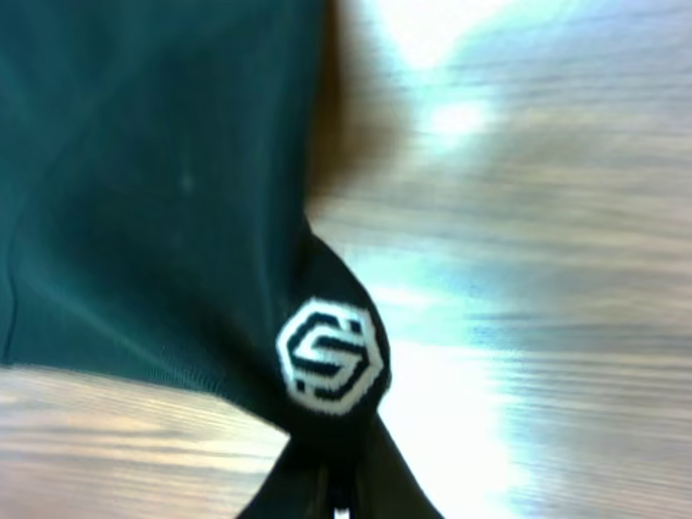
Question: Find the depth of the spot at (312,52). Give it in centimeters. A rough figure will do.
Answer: 18 cm

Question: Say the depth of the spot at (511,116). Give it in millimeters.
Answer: 168 mm

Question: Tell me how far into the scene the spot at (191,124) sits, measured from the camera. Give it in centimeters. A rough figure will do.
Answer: 20 cm

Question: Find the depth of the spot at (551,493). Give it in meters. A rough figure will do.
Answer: 0.22 m

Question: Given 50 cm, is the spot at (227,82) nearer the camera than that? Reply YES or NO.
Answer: YES

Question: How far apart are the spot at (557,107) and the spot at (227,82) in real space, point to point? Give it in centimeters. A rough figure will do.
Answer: 13 cm

